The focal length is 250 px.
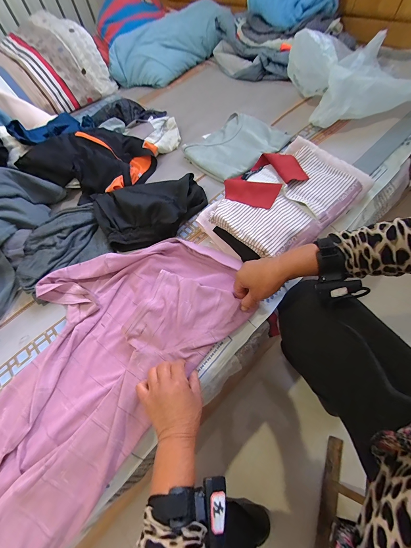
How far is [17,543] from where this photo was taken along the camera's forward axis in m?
0.370

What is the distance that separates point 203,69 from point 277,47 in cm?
33.6

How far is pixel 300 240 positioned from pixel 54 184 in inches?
26.89

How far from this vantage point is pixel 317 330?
0.447 m

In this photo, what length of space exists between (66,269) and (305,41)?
79.8 centimetres

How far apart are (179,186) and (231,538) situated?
2.749 feet

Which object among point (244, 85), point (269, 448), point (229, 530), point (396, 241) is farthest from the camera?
point (244, 85)

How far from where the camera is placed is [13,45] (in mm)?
1052

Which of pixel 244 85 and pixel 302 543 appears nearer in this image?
pixel 302 543

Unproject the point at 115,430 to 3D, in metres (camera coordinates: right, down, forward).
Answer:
(-0.149, 0.258, 0.414)

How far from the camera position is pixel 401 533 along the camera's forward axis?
23.8 centimetres

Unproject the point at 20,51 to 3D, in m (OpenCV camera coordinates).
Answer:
(-0.759, -0.912, 1.031)

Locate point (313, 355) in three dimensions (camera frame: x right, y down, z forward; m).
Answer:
(0.200, 0.151, 0.467)

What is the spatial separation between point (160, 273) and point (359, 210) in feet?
1.646

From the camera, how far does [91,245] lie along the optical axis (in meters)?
0.626

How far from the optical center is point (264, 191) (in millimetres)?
529

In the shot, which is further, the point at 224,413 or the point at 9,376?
the point at 224,413

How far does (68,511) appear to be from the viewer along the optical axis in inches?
15.54

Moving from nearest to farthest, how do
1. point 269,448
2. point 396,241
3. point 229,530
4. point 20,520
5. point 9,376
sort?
point 396,241 → point 20,520 → point 9,376 → point 229,530 → point 269,448

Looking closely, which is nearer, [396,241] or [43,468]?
[396,241]

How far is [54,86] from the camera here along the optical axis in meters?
1.014

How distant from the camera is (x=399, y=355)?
1.404 feet

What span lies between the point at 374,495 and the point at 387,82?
0.888m
